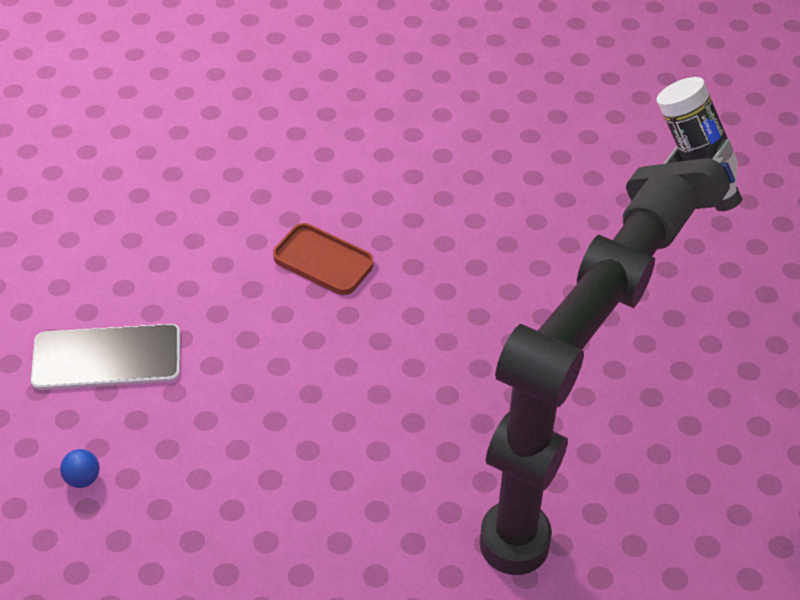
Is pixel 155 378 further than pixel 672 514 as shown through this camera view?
Yes

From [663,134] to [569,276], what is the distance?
10.81 inches

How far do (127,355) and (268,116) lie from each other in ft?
1.357

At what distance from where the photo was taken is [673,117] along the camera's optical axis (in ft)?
4.903

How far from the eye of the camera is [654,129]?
1859 millimetres

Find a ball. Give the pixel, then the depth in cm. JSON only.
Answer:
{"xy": [79, 468], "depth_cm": 148.0}

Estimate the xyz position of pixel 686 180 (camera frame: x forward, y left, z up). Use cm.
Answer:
(146.1, -28.5, 11.9)

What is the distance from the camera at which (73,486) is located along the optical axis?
4.892ft

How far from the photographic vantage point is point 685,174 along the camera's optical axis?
1457 millimetres

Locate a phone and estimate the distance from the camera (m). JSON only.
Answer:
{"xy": [106, 356], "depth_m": 1.608}

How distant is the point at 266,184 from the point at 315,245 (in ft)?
0.396

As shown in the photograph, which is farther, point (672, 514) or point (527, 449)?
point (672, 514)

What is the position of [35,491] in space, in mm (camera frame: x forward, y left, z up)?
(1505, 373, -196)

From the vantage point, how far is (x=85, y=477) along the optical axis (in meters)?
1.484

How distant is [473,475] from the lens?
1.522 meters

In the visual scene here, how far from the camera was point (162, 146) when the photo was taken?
6.008 ft

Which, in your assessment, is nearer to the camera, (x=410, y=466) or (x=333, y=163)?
(x=410, y=466)

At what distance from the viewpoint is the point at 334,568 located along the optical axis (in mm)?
1451

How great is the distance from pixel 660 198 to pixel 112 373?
2.016 feet
